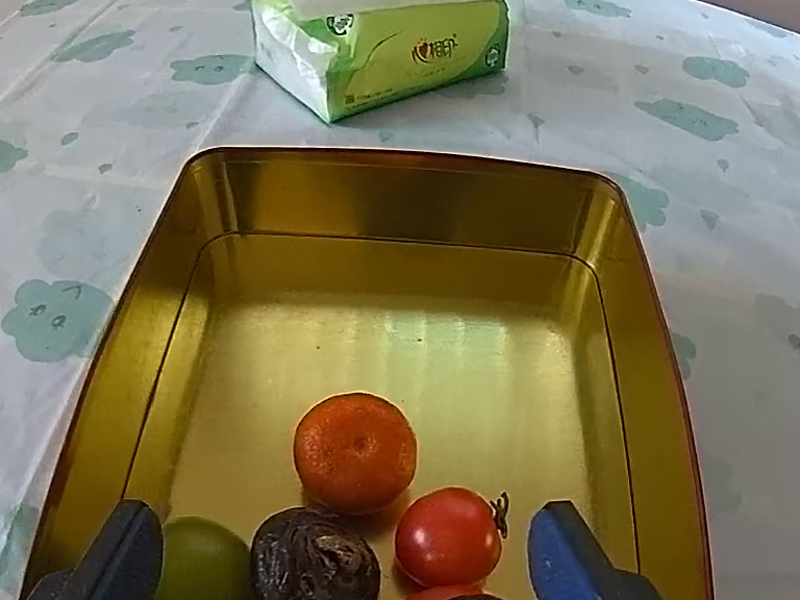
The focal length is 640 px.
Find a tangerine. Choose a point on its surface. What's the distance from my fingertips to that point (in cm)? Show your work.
Where the fingertips would meet: pixel (343, 510), depth ≈ 13.1 cm
Tangerine: pixel (354, 454), depth ≈ 18.8 cm
Ahead = object depth − fingertip depth = 18.8 − 13.1 = 5.7 cm
Right of the fingertips ≈ 0.3 cm
Down from the fingertips ≈ -0.2 cm
Straight-line distance = √(ahead² + right² + down²) = √(5.7² + 0.3² + (-0.2)²) = 5.7 cm
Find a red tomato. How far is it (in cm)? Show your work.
Pixel: (447, 536)
Edges: (394, 537), (502, 537)
Span in pixels = 502 − 394 = 108 px
True span ≈ 3.2 cm
Distance from the camera = focal length × true span / span in pixels = 640 × 3.2 / 108 = 19.0 cm
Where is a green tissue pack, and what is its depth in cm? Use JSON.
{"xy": [379, 43], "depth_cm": 32.0}
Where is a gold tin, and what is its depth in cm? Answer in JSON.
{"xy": [656, 365], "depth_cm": 19.1}
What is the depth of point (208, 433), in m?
0.23
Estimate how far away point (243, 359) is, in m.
0.24
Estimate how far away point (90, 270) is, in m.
0.28
